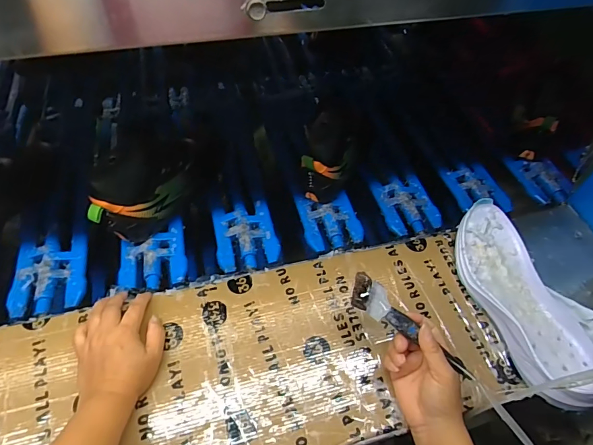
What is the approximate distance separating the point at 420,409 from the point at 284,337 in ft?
0.577

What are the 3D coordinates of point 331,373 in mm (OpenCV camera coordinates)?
(43, 180, 453)

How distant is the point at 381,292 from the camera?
432 millimetres

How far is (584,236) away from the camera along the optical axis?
57.6 cm

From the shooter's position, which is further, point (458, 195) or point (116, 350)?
point (458, 195)

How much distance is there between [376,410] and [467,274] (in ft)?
0.717

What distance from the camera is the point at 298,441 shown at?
0.414 meters

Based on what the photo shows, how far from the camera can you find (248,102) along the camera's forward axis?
0.866 m

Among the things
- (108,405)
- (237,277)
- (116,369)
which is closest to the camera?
(108,405)

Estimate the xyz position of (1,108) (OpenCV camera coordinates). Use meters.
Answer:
(-0.573, -0.221, 0.775)

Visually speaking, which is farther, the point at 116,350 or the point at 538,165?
the point at 538,165

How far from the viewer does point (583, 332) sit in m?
0.450

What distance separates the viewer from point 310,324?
488mm

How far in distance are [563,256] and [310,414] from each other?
445mm

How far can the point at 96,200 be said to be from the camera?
510 millimetres

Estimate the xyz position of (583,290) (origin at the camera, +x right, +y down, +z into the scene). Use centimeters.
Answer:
(42.5, 10.1, 54.2)

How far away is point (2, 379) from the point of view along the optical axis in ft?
1.467

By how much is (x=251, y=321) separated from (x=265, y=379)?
0.245 feet

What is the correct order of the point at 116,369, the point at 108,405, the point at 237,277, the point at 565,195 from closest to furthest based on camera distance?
the point at 108,405
the point at 116,369
the point at 237,277
the point at 565,195

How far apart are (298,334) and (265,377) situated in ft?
0.213

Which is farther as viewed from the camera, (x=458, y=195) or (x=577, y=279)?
(x=458, y=195)

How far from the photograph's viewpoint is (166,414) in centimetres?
42.8

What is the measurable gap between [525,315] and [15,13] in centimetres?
59.1
